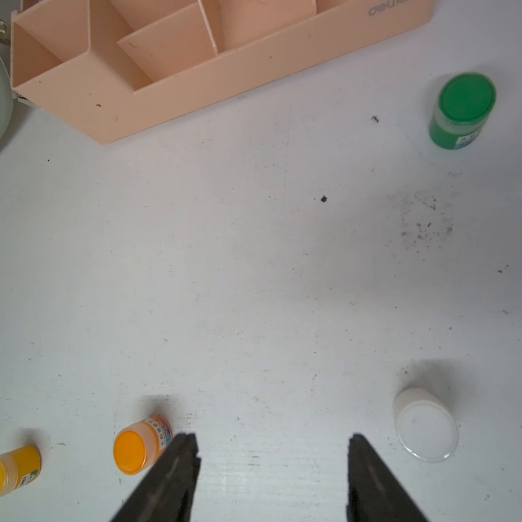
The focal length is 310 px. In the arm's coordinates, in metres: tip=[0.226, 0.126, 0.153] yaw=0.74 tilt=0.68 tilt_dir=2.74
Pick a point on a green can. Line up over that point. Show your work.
Green can: pixel (467, 98)
Spot straight below the gripper: (327, 375)
Offset right in the picture ≈ 0.095 m
Offset up in the picture ≈ 0.168 m
Picture right, in the arm's axes = (cos(yaw), sin(yaw)) = (cos(0.74), sin(0.74)) = (0.738, 0.674)
Picture up, in the arm's axes = (-sin(yaw), cos(yaw)) = (-0.674, 0.738)
Move = offset right × picture right + offset up × picture up = 0.095 × (0.738, 0.674) + 0.168 × (-0.674, 0.738) = (-0.043, 0.188) m
Goal = tip + move = (0.226, 0.126) + (-0.043, 0.188) = (0.183, 0.314) m
Distance to move = √((-0.043)² + 0.188²) = 0.193 m
Already lined up (within 0.02 m)? 0.193 ≥ 0.02, so no
